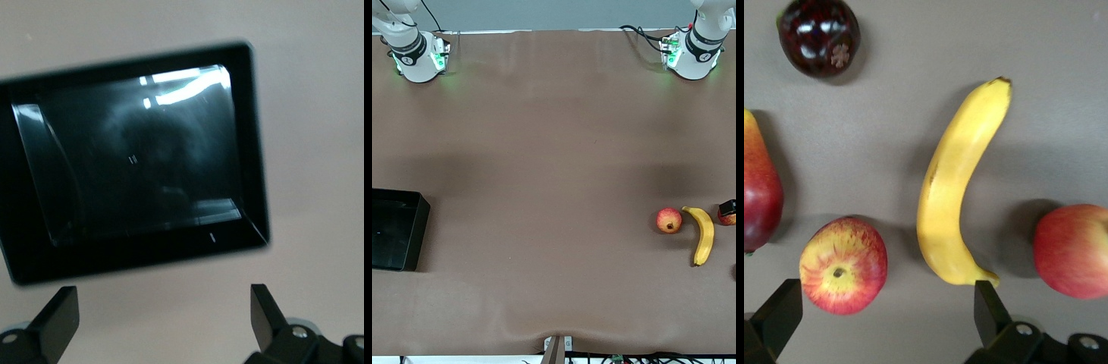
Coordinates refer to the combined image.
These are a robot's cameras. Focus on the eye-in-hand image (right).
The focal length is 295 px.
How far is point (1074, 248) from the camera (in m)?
0.221
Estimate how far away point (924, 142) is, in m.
0.272
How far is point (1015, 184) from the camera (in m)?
0.279
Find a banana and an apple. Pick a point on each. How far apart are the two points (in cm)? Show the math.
Banana: at (953, 190), depth: about 23.9 cm
Apple: at (843, 265), depth: about 22.5 cm
Offset in the image plane: about 10.4 cm
Depth offset = 23.9 - 22.5 = 1.4 cm
Straight-line distance = sqrt(offset in the image plane^2 + depth offset^2) = sqrt(10.4^2 + 1.4^2) = 10.5 cm
